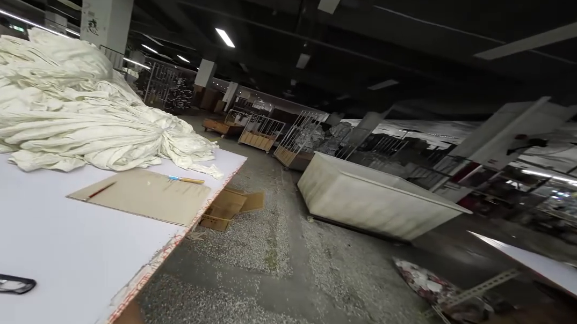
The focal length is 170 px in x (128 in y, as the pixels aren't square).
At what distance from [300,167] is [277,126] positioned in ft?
5.609

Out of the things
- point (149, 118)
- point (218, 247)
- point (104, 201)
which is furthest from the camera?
point (218, 247)

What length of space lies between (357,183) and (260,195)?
3.009ft

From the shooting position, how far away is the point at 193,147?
74.0cm

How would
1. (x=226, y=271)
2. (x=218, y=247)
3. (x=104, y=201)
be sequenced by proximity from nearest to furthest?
1. (x=104, y=201)
2. (x=226, y=271)
3. (x=218, y=247)

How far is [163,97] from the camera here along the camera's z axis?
3.574 metres

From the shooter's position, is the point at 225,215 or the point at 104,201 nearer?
the point at 104,201

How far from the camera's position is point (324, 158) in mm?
2085

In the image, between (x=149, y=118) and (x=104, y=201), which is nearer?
(x=104, y=201)

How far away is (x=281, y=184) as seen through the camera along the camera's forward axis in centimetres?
267.5

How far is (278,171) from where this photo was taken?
10.350 ft

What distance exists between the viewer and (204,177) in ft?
2.098

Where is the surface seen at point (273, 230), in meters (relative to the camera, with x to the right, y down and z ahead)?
(-0.148, 0.840, 1.608)

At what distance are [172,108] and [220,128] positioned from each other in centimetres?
201.2

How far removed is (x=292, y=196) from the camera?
2515 mm

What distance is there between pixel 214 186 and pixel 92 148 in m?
0.445

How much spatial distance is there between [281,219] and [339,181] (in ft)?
2.570

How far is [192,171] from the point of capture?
0.641m

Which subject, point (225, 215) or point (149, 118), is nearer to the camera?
point (149, 118)

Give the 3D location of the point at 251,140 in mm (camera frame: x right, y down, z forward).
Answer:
(-877, -665, 3839)

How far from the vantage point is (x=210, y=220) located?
4.113 feet

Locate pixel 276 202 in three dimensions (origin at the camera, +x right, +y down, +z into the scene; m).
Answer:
(-0.158, 0.670, 2.146)

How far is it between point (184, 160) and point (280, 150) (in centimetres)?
327.8
